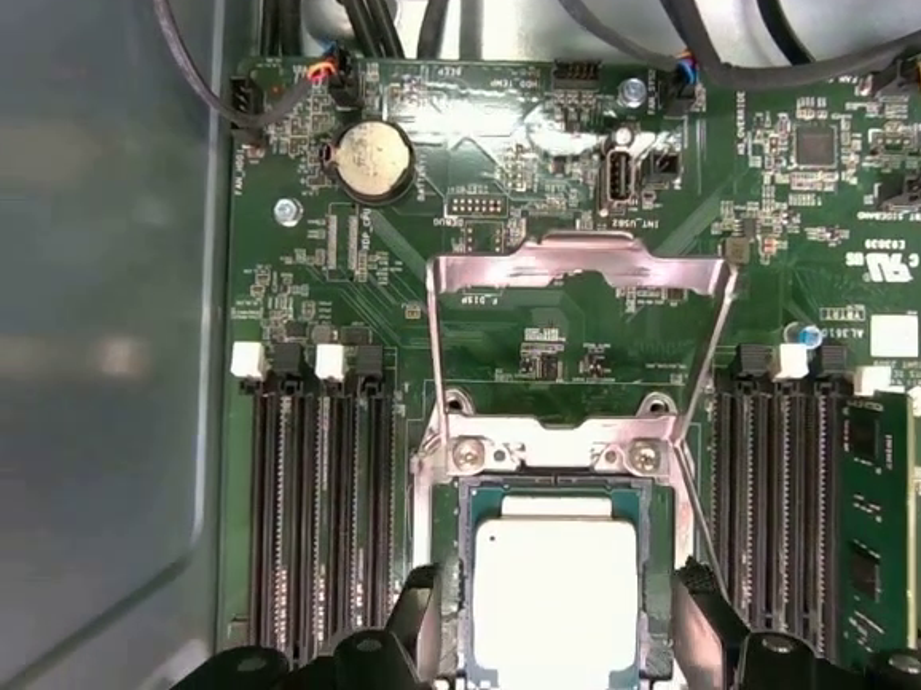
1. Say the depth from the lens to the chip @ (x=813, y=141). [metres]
About 0.175 m.
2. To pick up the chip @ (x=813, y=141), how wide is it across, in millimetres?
About 11 mm.
